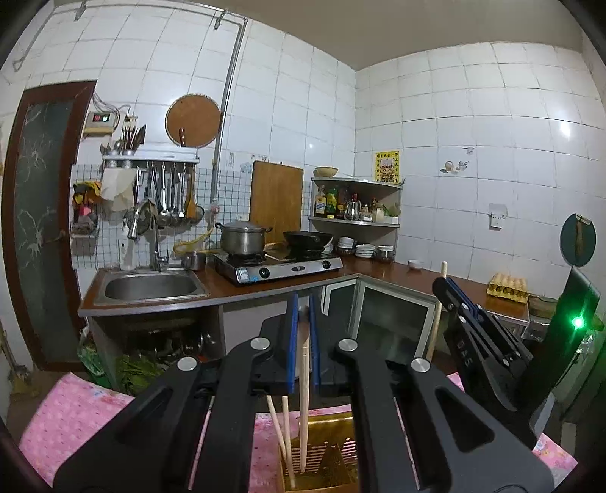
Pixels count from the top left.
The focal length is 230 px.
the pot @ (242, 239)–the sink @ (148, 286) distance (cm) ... 54
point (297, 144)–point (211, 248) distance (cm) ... 103
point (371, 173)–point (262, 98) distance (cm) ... 117
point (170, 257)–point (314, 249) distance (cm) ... 89
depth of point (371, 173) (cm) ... 204
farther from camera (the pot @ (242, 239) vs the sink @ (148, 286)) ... pot
